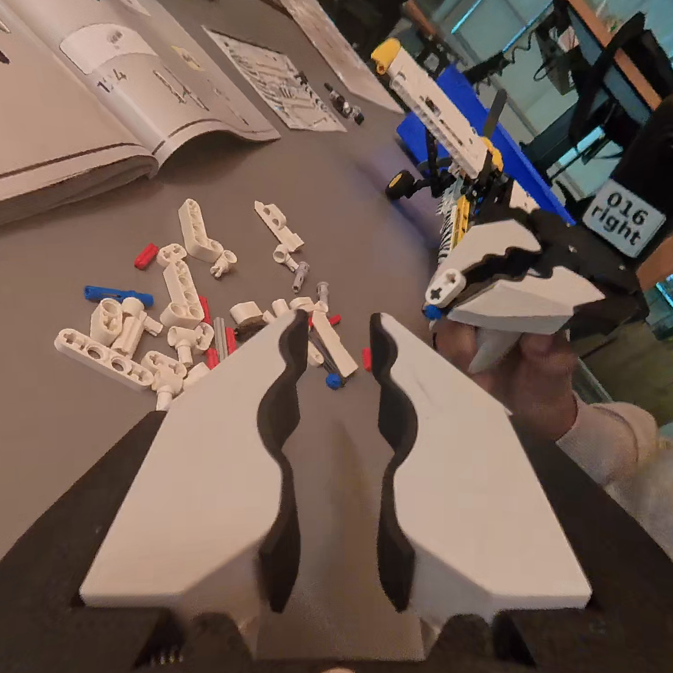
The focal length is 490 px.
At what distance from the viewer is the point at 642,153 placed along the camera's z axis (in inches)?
10.20

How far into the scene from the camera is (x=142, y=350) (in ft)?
0.583

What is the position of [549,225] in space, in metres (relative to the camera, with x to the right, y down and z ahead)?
(0.121, -0.060, 0.279)

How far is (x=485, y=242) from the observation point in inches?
8.93

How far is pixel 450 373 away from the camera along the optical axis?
0.349ft

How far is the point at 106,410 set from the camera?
155 mm

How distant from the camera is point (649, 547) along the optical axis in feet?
0.220

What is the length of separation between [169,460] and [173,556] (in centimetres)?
2.0

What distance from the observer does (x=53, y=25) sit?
0.229 meters

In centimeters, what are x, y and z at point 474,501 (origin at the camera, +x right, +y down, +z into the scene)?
(2.2, 2.7, 7.5)

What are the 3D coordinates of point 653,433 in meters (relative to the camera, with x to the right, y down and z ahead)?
(0.230, 0.073, 0.344)

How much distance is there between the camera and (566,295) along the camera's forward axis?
22.1 centimetres

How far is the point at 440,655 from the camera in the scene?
0.179 ft
